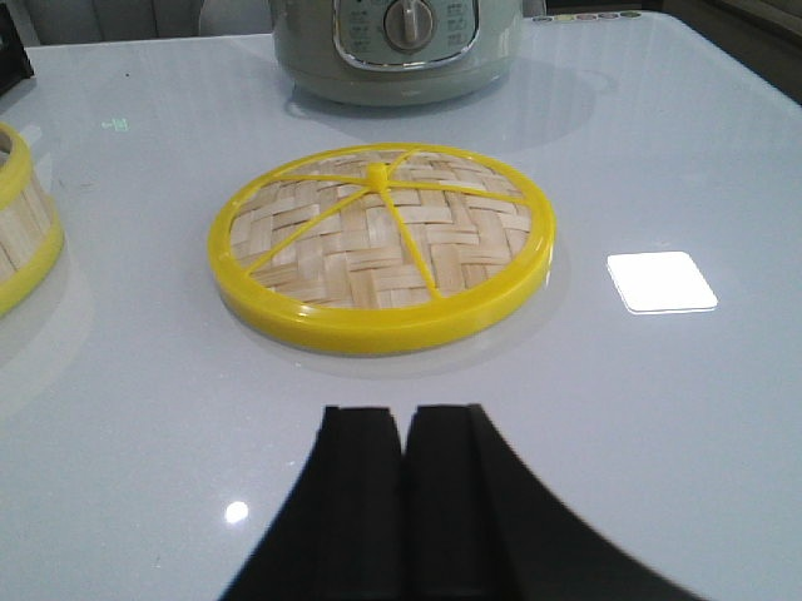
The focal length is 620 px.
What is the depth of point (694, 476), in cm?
26.3
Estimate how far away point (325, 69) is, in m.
0.548
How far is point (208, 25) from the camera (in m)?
0.860
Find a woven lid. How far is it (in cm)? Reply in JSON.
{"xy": [352, 249], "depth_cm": 35.4}
